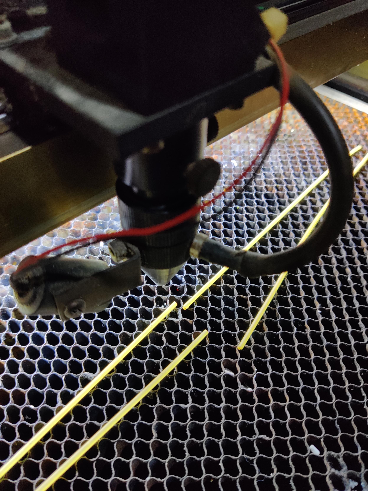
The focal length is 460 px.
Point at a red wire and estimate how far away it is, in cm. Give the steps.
Position in the image: (194, 208)
Opposite edges: (17, 269), (288, 92)
Size in pixels = √((288 − 17)² + (269 − 92)²) = 324 px
True size ≈ 13.6 cm
Distance from the camera = focal length × true size ÷ size in pixels = 460 × 13.6 ÷ 324 = 19.3 cm
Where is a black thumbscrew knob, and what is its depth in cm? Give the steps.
Position in the image: (202, 176)
Opposite edges: (190, 192), (214, 160)
Size in pixels = √((214 − 190)² + (192 − 160)²) = 40 px
True size ≈ 1.6 cm
Distance from the camera = focal length × true size ÷ size in pixels = 460 × 1.6 ÷ 40 = 18.4 cm
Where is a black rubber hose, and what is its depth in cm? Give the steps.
Position in the image: (336, 196)
Opposite edges: (269, 273), (333, 119)
Size in pixels = √((333 − 269)² + (273 − 119)²) = 167 px
True size ≈ 6.6 cm
Distance from the camera = focal length × true size ÷ size in pixels = 460 × 6.6 ÷ 167 = 18.2 cm
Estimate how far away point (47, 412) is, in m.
0.267
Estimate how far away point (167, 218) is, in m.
0.191
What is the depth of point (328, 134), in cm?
16.9
